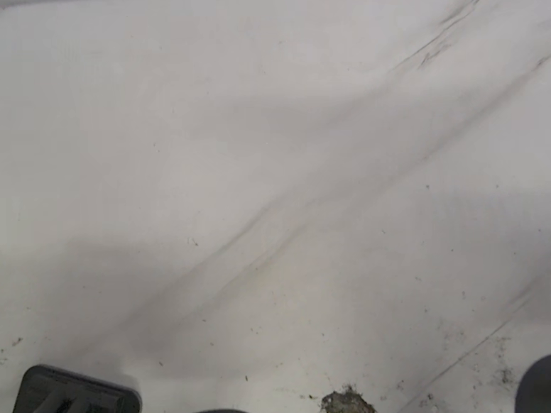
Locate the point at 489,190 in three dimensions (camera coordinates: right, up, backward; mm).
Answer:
(129, 10, -329)

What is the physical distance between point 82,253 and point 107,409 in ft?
0.293

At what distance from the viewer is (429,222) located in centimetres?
31.9

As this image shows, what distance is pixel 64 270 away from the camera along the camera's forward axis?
27.9cm

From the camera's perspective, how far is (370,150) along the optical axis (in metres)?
0.326

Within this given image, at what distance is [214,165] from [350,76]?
0.110 metres

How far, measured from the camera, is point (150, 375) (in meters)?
0.272

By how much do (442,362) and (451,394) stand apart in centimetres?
1.6

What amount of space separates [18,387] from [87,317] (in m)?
0.052

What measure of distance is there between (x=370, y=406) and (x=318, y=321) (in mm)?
50

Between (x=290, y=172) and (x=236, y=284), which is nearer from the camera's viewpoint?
(x=236, y=284)

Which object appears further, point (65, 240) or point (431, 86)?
point (431, 86)

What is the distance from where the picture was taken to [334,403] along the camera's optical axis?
284mm

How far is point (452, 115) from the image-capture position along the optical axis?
340 mm

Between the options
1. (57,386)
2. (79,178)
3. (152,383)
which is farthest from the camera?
(79,178)

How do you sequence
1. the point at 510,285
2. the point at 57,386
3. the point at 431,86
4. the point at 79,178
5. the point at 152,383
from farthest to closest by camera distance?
the point at 431,86, the point at 510,285, the point at 79,178, the point at 152,383, the point at 57,386

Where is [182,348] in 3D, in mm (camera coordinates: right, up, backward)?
(-56, -78, -279)

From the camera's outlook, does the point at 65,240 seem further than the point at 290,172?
No

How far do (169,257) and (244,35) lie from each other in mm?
156

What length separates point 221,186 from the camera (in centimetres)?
30.6

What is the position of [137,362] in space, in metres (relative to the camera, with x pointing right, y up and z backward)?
(-0.082, -0.086, -0.273)

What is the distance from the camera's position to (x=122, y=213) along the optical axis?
29.3 cm

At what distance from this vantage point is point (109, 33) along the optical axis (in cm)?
32.3
